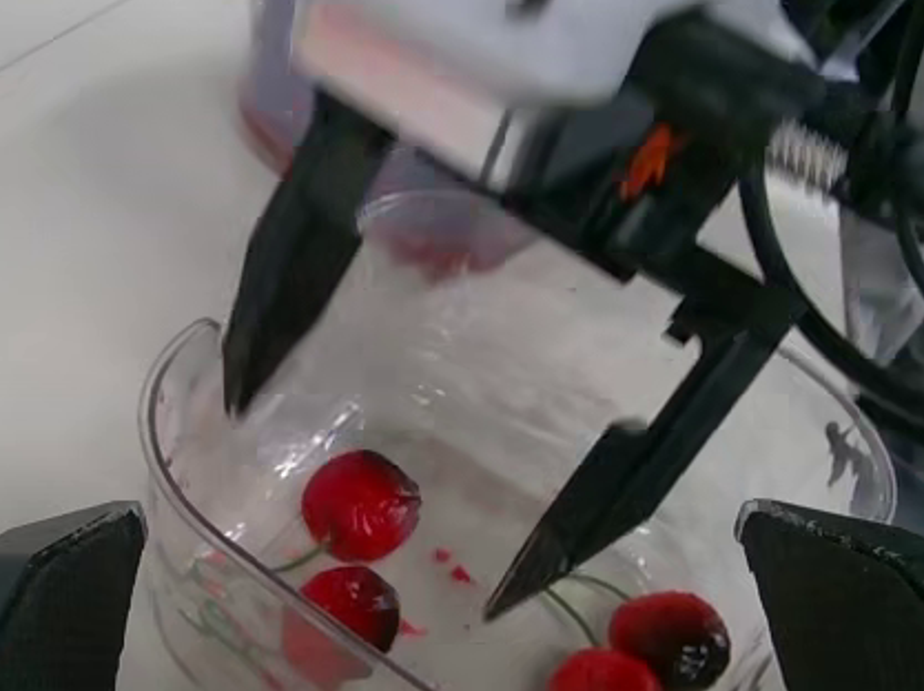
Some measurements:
Check whether the cherry located at (360,503) measures more than 1.9 cm from side to side.
Yes
How far off is the cherry located at (360,503) from whoever took this picture? A rough figure will do. Tell me briefly.
The distance between the lens and the cherry located at (360,503) is 24 cm.
